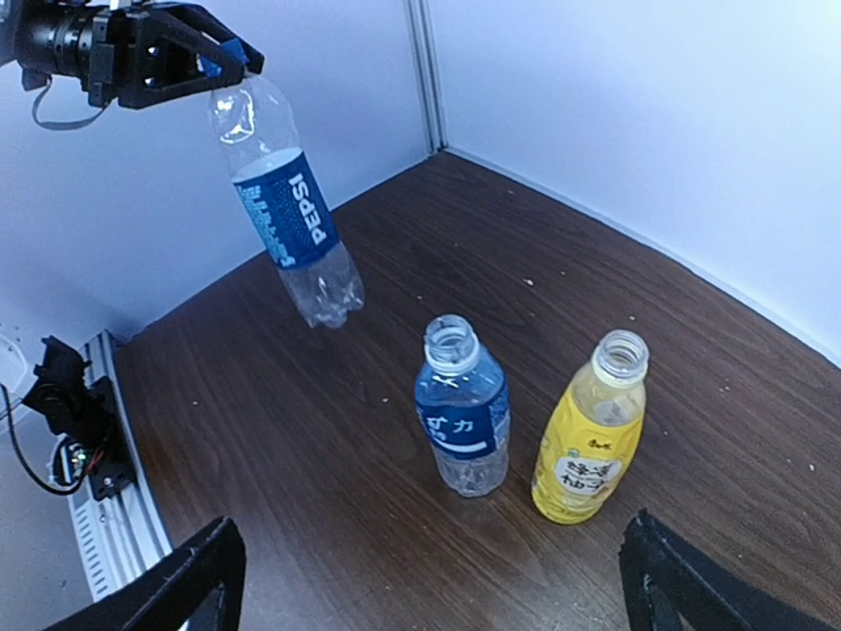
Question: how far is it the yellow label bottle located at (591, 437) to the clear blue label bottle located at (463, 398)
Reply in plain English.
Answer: About 82 millimeters.

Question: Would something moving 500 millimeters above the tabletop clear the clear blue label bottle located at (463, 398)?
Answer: Yep.

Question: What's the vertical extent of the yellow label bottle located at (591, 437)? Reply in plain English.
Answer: It's 212 millimeters tall.

